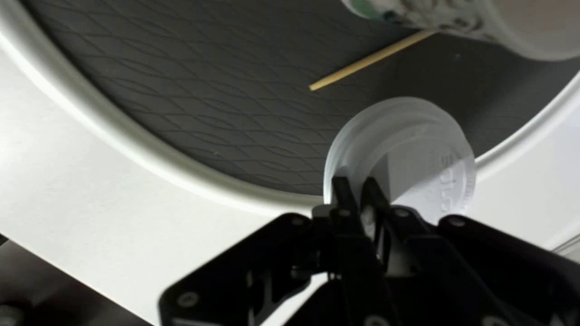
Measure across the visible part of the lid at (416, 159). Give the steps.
Real size ≈ 7.5 cm
Opposite edges: (332, 143), (475, 170)
Apparent size = √((475 - 332)² + (170 - 143)²) = 146 px
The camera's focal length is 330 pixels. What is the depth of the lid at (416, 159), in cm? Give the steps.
Depth = focal length × real size / apparent size = 330 × 7.5 / 146 = 17.0 cm
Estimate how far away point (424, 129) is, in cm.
16.2
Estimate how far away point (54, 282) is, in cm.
110.4
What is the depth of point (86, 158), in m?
0.200
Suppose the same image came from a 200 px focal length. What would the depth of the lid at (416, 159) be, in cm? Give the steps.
Depth = focal length × real size / apparent size = 200 × 7.5 / 146 = 10.3 cm
